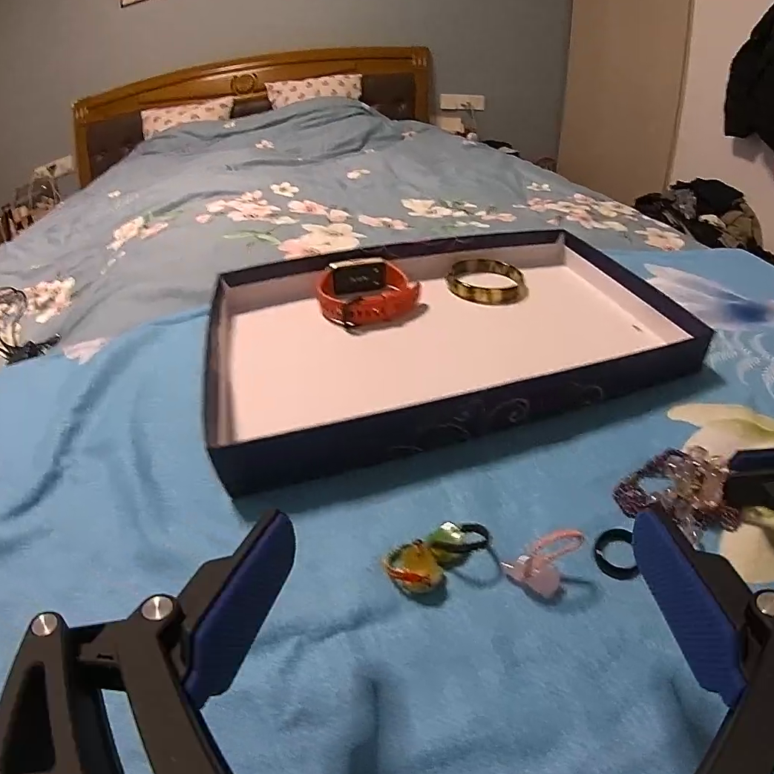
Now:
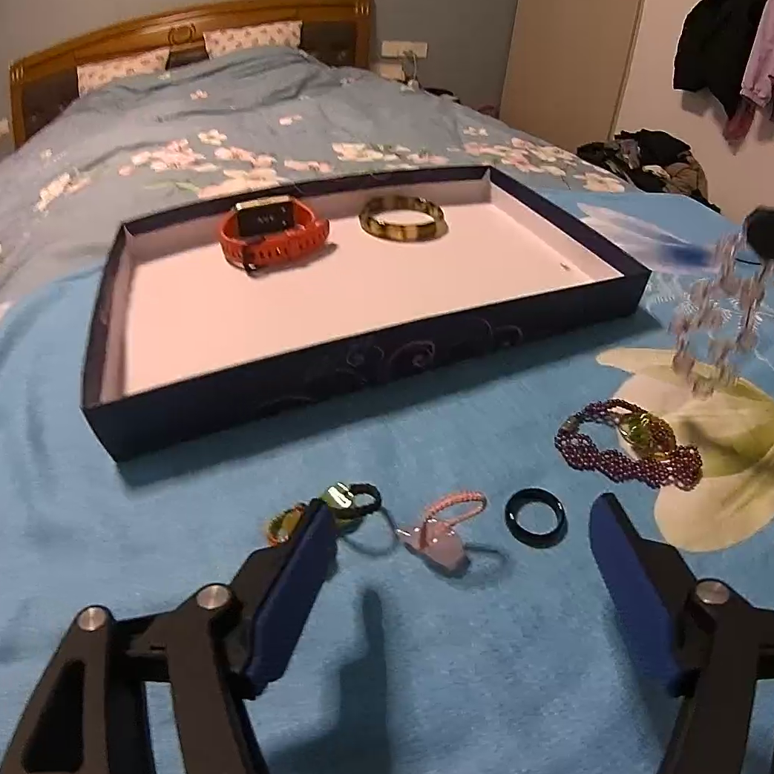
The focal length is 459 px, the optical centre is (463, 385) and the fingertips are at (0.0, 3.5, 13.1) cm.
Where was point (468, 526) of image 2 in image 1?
[563, 561]
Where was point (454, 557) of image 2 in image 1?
[551, 587]
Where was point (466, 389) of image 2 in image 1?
[556, 442]
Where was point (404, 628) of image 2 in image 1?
[507, 647]
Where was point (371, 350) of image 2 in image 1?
[475, 407]
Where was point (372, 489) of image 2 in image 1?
[480, 528]
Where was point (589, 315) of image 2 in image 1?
[661, 374]
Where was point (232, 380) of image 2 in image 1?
[352, 430]
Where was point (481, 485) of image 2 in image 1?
[574, 526]
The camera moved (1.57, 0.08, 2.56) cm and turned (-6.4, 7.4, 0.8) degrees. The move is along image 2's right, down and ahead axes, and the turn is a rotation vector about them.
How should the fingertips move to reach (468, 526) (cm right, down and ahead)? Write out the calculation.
Match in image 1: (563, 561)
Lens distortion: too large to triangulate
Estimated depth ≈ 15.5 cm
Right of the camera = (x − centre x) × depth ÷ focal length = (468 − 463) × 15.5 ÷ 459 = 0.2 cm
Down from the camera = (y − centre y) × depth ÷ focal length = (526 − 385) × 15.5 ÷ 459 = 4.8 cm
Offset = (right, down, depth) − fingertips = (0.2, 4.8, 15.5) − (0.0, 3.5, 13.1) = (0.2, 1.3, 2.4) cm
Between the fingers? no
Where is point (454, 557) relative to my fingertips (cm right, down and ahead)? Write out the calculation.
Match in image 1: (551, 587)
Lens distortion: too large to triangulate
Estimated depth ≈ 13.8 cm
Right of the camera ≈ -0.3 cm
Down from the camera ≈ 5.4 cm
Offset = (right, down, depth) − fingertips = (-0.3, 5.4, 13.8) − (0.0, 3.5, 13.1) = (-0.3, 1.9, 0.7) cm
Between the fingers? no
